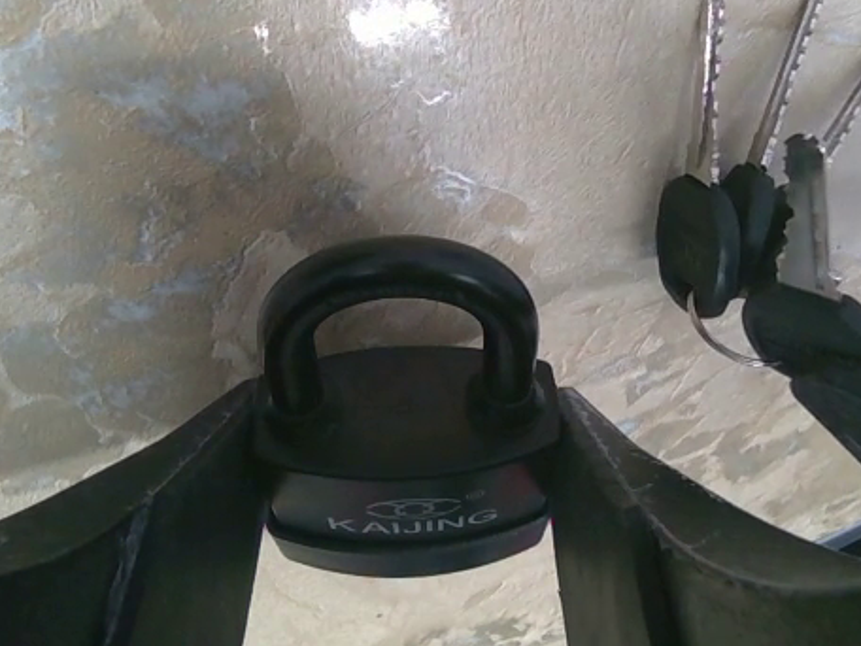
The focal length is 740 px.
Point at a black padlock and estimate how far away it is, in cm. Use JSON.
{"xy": [406, 456], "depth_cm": 11.4}
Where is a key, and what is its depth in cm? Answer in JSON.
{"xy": [695, 216], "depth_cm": 14.7}
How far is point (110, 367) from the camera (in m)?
0.133
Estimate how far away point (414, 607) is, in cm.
21.7
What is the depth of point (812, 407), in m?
0.139
